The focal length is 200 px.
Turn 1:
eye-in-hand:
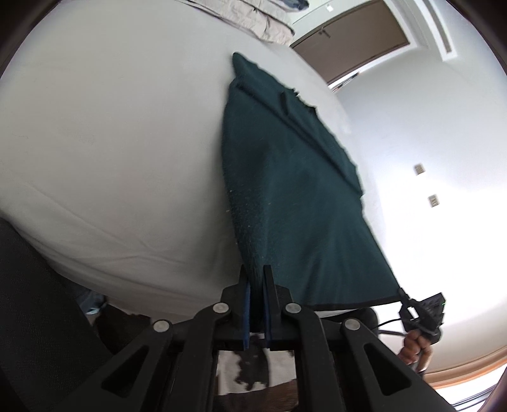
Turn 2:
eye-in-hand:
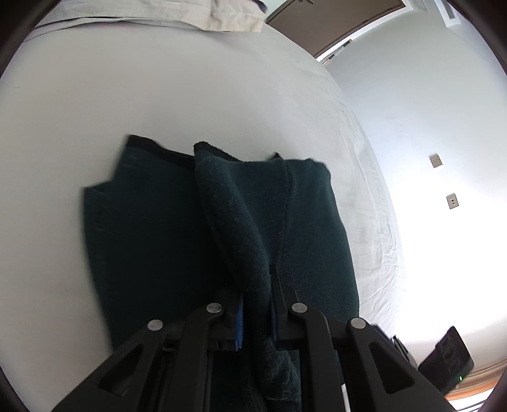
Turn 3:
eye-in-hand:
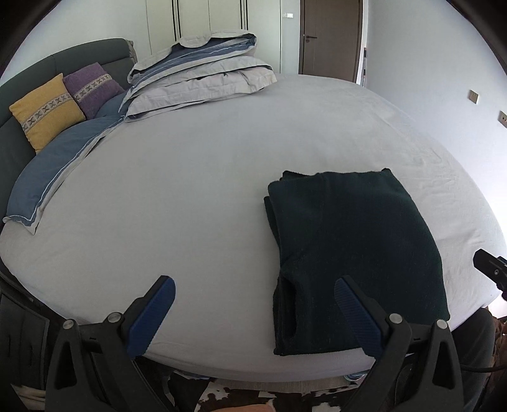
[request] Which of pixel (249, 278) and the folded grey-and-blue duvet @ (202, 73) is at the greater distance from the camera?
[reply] the folded grey-and-blue duvet @ (202, 73)
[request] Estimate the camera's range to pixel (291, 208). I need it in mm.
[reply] 281 mm
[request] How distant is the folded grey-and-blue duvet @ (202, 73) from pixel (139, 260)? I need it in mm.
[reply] 809 mm
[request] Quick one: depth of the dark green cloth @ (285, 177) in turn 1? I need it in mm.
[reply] 272 mm
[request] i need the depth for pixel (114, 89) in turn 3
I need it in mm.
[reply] 833 mm
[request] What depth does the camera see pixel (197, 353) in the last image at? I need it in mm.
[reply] 173 mm
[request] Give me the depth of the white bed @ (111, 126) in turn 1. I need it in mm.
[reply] 124 mm
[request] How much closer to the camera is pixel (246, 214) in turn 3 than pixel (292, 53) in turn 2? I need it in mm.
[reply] 361 mm
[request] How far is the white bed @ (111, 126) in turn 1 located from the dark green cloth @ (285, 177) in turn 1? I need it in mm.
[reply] 228 mm
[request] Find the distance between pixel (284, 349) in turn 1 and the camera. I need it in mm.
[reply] 66 mm
